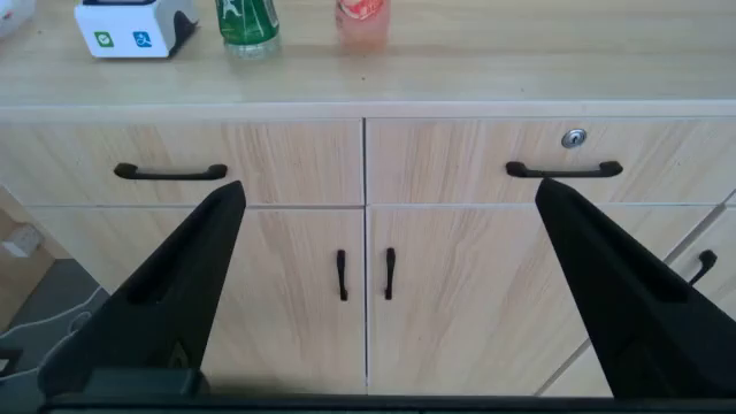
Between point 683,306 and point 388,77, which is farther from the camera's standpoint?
point 388,77

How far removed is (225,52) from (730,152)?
26.32 inches

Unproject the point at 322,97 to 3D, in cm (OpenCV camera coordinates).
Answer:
(-5.1, -12.8, 43.0)

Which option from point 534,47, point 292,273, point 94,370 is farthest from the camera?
point 292,273

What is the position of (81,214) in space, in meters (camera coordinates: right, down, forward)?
(-0.417, 0.009, 0.543)

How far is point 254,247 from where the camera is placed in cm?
61.5

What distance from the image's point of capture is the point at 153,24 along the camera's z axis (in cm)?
45.0

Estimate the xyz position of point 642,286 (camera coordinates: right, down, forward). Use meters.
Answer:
(0.060, 0.017, 0.082)

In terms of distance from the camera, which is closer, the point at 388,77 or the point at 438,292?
the point at 388,77

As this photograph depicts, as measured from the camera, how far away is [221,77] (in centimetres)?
45.4

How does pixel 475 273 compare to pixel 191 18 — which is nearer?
pixel 191 18

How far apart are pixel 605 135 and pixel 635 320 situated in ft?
1.533

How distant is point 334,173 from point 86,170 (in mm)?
318

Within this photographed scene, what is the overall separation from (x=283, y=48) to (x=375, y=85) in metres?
0.149

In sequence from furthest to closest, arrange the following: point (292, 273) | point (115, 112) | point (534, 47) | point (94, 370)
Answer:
point (292, 273) > point (534, 47) > point (115, 112) > point (94, 370)

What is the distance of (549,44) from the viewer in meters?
0.516

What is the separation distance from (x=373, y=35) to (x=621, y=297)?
483mm

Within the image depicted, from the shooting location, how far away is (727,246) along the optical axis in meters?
0.648

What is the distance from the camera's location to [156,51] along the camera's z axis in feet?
1.547

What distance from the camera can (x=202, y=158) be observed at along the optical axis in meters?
0.466

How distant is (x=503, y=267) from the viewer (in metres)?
0.694

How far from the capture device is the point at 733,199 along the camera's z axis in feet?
1.804

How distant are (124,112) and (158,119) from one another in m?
0.036
